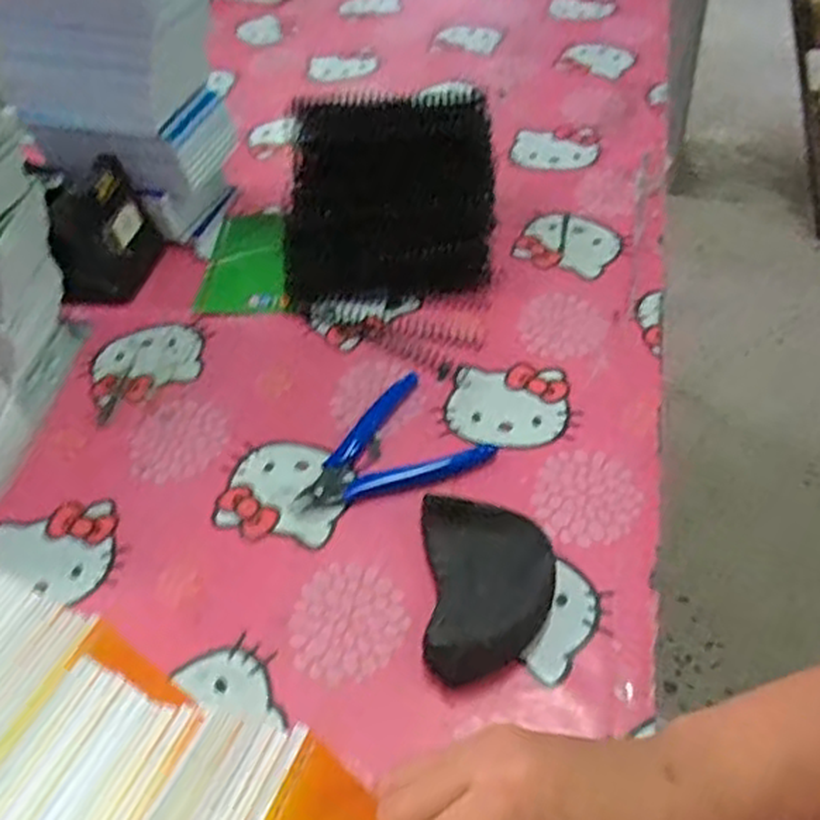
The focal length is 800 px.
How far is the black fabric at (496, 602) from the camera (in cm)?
42.1
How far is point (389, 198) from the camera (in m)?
0.60
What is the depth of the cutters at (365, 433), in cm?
49.6
